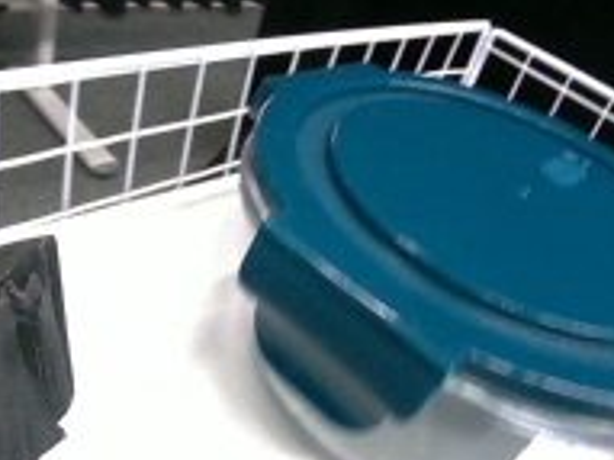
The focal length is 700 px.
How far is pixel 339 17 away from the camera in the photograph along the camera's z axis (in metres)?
1.44

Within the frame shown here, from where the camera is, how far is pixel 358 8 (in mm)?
1446

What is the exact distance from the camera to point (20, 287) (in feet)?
0.26

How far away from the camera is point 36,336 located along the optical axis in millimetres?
81

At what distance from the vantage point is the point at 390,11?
1.47m
